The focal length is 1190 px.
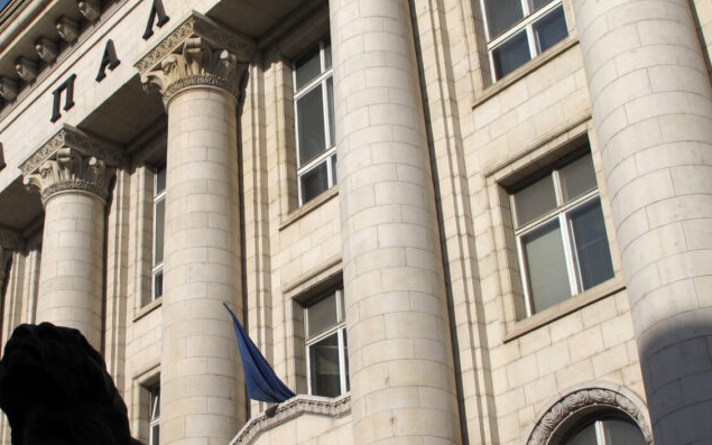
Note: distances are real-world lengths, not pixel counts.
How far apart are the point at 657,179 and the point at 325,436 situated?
24.6 ft

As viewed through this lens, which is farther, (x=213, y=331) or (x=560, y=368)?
(x=213, y=331)

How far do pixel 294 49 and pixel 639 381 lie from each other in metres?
13.3

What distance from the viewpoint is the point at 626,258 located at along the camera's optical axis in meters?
15.7

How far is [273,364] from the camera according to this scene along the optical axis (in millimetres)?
23044

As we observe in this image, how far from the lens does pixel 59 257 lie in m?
28.5

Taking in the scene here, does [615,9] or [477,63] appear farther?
[477,63]

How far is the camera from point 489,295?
19.4 meters

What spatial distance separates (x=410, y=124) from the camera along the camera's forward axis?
20.6m

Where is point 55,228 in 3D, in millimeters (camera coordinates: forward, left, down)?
(29183, 7461, 132)

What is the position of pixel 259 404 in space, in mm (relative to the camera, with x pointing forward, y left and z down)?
(22761, 1859, 3505)

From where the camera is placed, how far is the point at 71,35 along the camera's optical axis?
3175cm

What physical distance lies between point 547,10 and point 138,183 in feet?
42.1

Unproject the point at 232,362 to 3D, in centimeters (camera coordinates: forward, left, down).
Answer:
(2314, 242, 275)

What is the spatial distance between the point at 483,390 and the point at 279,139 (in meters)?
9.33

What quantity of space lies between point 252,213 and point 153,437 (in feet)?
18.1

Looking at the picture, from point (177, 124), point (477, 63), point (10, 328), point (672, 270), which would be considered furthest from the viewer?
point (10, 328)

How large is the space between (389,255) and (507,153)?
2.82m

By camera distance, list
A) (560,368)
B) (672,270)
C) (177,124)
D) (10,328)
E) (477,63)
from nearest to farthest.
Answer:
(672,270) < (560,368) < (477,63) < (177,124) < (10,328)

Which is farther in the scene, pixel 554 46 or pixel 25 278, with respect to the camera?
pixel 25 278

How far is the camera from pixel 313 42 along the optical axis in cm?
2664

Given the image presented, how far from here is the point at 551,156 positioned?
19.6 meters

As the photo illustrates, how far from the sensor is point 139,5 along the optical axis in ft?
96.9
